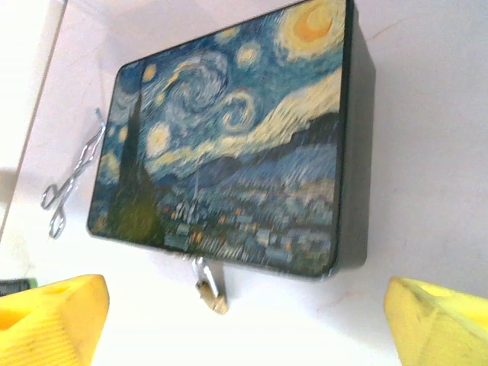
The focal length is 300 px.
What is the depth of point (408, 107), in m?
0.227
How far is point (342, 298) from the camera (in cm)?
22.7
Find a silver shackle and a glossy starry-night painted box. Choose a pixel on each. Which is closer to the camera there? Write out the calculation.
Silver shackle: pixel (208, 275), depth ≈ 28.5 cm
Glossy starry-night painted box: pixel (228, 152), depth ≈ 20.6 cm
Compare the depths: 20.6 < 28.5
Closer to the camera: glossy starry-night painted box
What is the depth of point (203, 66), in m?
0.238
